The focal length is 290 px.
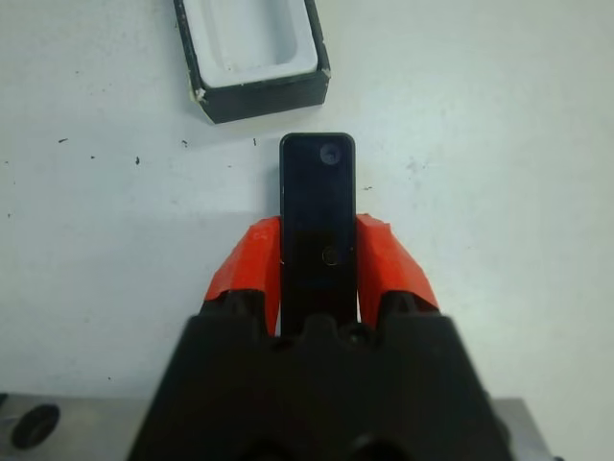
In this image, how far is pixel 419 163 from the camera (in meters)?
0.12

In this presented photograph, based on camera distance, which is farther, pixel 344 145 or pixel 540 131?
pixel 540 131

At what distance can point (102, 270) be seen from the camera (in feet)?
0.37

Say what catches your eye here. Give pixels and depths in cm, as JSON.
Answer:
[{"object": "box", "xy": [251, 53], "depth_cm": 11.6}]

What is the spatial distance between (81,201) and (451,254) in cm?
15.4

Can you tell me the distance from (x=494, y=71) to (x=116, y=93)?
6.41 inches

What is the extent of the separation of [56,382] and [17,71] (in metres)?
0.13

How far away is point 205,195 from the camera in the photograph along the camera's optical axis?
11.6 cm

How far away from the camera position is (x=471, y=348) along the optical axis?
12.6 cm

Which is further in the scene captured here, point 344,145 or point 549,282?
point 549,282

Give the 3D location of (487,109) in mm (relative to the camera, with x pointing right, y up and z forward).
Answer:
(77, 62, 128)

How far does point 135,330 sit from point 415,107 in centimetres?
14.9

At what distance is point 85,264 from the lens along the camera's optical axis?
11.1 cm

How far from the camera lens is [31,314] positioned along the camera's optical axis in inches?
4.29

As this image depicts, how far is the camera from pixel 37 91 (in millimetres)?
111

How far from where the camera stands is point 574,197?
13.2 centimetres

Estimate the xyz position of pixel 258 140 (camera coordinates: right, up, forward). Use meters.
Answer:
(-0.024, 0.045, 0.119)
